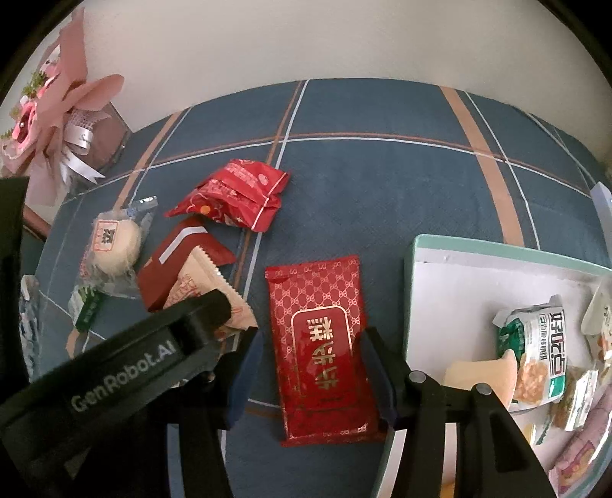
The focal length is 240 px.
[request] For this image, is point (449,392) less than 40 mm away from the camera? Answer yes or no.
[reply] No.
[request] What distance separates point (440,301) from the camera? [millimeters] Use a full sentence.
[reply] Looking through the camera, point (440,301) is about 130 mm away.
[request] Depth reading at point (167,296)? [millimeters] Use a full sentence.
[reply] Measured from the camera, point (167,296) is 139 mm away.
[request] Roughly how far is point (487,202) from point (278,207) in the actual scene? [millimeters] Use a full sentence.
[reply] Between point (487,202) and point (278,207), the distance is 170 mm.
[request] I want to know how far point (370,309) is from the camera. [millimeters] Use a full sentence.
[reply] Along the camera's viewing axis, point (370,309) is 138 mm out.
[request] Checking: how far is point (487,202) from my camera right now? [millimeters] Use a full sentence.
[reply] As far as I can tell, point (487,202) is 149 mm from the camera.
